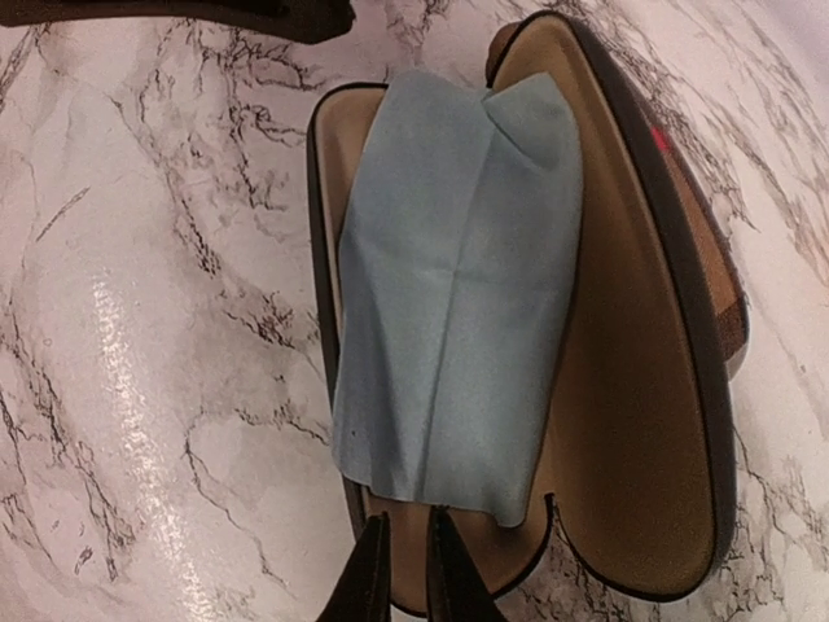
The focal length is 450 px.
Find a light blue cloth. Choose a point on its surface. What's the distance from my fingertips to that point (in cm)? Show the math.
Where the fingertips would meet: pixel (409, 534), depth ≈ 9.4 cm
Light blue cloth: pixel (459, 245), depth ≈ 13.3 cm
Forward = object depth − fingertip depth = 13.3 − 9.4 = 3.9 cm
Right of the fingertips ≈ 1.5 cm
Down from the fingertips ≈ -7.1 cm
Total distance = √(forward² + right² + down²) = √(3.9² + 1.5² + (-7.1)²) = 8.2 cm
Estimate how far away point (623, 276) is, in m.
0.095
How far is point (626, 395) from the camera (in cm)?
9.5
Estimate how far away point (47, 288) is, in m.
0.125
